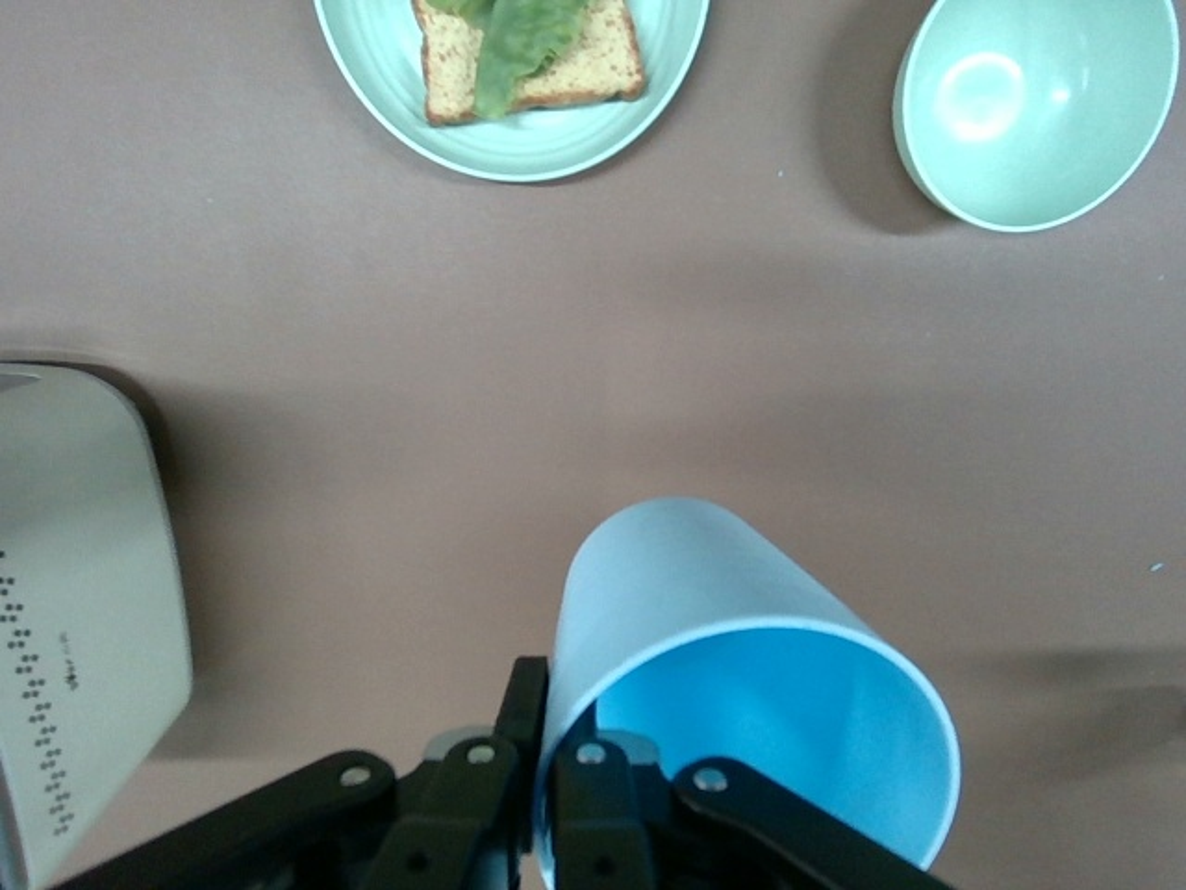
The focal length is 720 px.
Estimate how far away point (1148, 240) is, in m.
0.42
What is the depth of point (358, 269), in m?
0.41
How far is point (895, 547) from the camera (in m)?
0.48
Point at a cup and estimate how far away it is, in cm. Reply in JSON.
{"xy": [723, 649], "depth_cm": 21.4}
